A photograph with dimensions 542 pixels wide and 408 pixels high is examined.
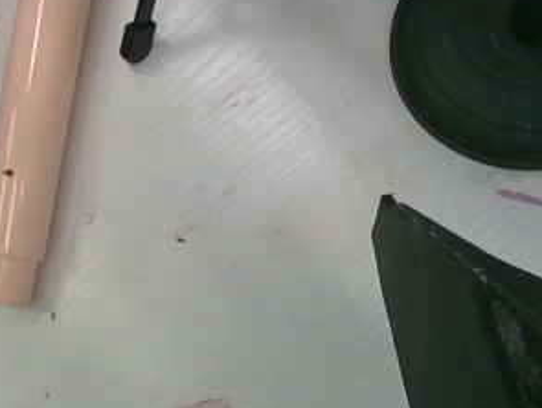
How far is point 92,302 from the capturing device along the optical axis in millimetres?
324

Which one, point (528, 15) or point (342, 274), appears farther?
point (342, 274)

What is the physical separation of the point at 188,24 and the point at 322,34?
0.216 ft

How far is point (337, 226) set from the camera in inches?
12.30

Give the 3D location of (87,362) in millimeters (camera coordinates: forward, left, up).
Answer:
(319, 81, -69)

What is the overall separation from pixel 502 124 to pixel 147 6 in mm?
161

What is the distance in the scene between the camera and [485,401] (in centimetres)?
10.0

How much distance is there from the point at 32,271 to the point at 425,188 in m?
0.174

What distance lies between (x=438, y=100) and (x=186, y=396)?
0.529ft

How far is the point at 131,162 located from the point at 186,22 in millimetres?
74

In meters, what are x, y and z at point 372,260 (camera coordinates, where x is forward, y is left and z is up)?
(0.307, -0.041, -0.022)

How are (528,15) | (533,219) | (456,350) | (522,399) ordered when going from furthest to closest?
(533,219) > (528,15) > (456,350) > (522,399)

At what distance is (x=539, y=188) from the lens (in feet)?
0.988

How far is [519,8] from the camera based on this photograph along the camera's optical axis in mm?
278

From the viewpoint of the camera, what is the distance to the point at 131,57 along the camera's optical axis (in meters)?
0.333

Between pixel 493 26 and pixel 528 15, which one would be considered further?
pixel 493 26

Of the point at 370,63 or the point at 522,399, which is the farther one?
the point at 370,63

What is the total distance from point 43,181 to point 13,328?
0.231ft

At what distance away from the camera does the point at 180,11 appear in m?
0.347

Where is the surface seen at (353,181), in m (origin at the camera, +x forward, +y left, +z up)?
(0.315, -0.035, 0.010)

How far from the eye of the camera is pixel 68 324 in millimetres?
324

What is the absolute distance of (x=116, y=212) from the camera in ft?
1.086

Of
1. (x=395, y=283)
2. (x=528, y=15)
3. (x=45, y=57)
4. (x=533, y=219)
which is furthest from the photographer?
(x=45, y=57)
